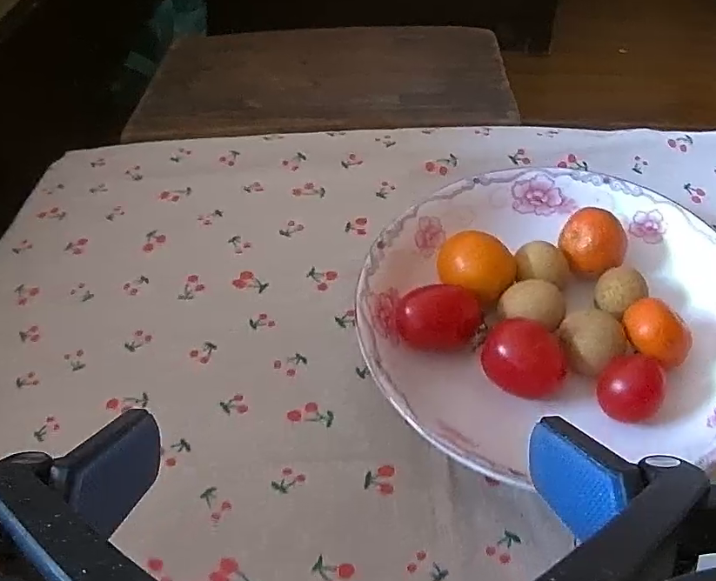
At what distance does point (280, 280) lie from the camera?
12.83 inches

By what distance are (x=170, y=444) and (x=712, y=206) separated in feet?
1.061

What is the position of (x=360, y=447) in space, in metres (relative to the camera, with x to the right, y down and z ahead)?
(0.001, 0.063, 0.258)

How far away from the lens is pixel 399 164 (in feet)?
1.262

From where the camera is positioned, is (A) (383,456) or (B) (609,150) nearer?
(A) (383,456)

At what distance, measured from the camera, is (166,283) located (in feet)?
1.070

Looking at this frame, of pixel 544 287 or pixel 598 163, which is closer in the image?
pixel 544 287

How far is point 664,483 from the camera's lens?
0.092 metres

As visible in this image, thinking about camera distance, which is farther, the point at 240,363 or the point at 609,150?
the point at 609,150

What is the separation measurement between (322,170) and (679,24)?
3.378 feet

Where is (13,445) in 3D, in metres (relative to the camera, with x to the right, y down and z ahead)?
(-0.152, 0.069, 0.254)

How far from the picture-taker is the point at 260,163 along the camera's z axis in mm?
394

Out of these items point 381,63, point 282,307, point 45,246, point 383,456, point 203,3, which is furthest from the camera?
point 203,3

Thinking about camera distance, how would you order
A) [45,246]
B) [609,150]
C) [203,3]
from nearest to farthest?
[45,246], [609,150], [203,3]

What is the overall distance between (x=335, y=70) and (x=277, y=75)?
44mm

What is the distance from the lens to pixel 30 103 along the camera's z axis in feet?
1.519

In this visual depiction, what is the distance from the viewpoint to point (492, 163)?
14.85 inches

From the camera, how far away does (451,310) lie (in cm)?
26.7

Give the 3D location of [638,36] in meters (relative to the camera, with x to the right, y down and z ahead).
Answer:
(0.504, -0.451, 1.029)

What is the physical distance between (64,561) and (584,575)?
0.062 m

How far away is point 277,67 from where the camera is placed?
1.570 feet

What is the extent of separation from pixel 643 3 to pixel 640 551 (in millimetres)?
1329

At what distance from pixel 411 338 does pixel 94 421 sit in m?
0.142
